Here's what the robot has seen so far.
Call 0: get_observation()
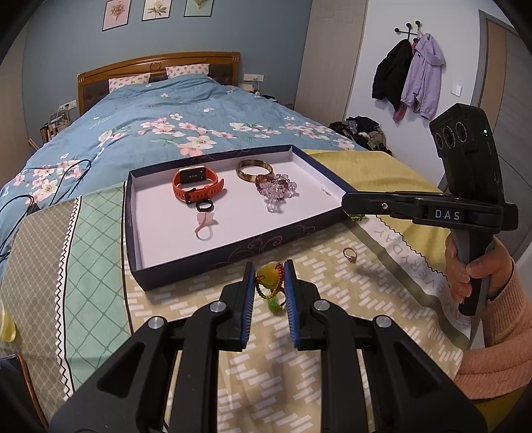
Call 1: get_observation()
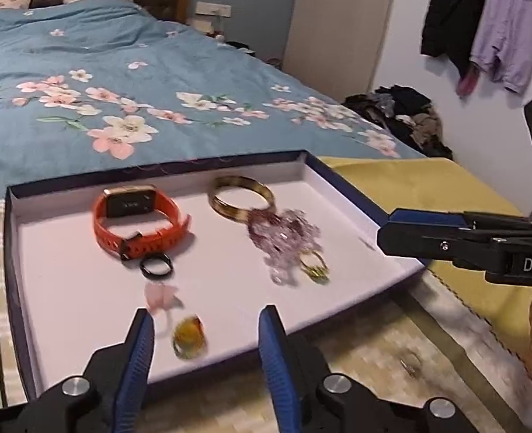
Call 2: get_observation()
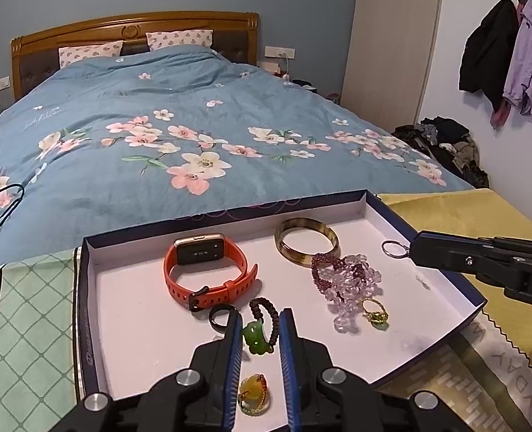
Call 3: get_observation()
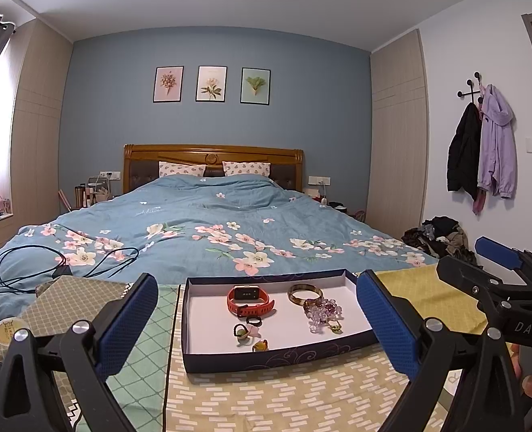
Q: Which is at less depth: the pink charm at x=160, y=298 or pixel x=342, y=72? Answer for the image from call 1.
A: Closer: the pink charm at x=160, y=298
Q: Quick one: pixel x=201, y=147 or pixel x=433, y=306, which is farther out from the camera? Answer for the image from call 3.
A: Pixel x=201, y=147, it's more distant.
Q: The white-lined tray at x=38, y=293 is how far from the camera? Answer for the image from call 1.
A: About 7.5 inches.
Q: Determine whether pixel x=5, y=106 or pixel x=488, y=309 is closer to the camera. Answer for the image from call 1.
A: pixel x=488, y=309
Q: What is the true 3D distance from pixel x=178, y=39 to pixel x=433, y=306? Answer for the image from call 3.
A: About 115.0 inches apart.
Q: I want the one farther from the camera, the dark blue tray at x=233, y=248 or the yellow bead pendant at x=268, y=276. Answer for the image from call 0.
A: the dark blue tray
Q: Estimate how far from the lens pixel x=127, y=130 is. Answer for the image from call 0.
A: It's roughly 22.4 inches from the lens.
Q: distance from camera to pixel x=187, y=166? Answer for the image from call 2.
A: Maybe 20.9 inches.
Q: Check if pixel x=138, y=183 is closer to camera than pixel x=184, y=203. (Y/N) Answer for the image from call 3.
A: N
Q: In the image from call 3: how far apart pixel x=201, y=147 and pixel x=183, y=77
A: Best guess: 31.0 inches.
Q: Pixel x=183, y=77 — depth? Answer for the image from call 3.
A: 84.8 inches.
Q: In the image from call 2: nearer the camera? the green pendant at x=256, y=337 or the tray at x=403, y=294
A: It looks like the green pendant is nearer.
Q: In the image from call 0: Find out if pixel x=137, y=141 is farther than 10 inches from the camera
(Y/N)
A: Y
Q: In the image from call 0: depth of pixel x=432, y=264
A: 8.7 inches, roughly.
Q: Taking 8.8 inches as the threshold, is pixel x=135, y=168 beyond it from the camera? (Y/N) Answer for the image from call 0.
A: Y
